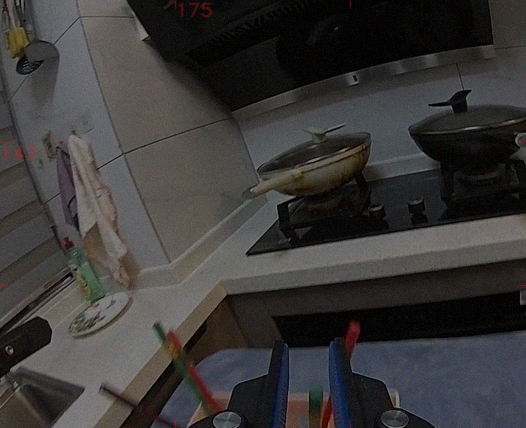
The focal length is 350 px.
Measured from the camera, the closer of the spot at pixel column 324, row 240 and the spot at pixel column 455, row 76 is the spot at pixel column 324, row 240.
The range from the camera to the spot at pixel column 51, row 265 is 1.030 m.
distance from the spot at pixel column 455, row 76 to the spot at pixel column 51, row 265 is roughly 1.431 m
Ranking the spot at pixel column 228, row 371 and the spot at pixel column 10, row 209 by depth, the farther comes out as the spot at pixel column 10, row 209.
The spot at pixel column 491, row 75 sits 0.889 m from the camera.
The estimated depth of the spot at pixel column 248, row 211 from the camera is 1.244 m.
